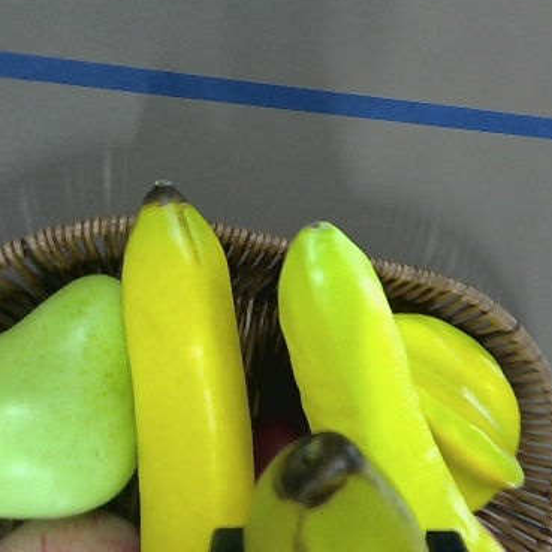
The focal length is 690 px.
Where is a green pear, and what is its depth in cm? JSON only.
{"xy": [27, 428], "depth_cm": 22.6}
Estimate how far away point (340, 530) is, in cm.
12.0
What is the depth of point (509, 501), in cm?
33.0
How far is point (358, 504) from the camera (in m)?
0.12
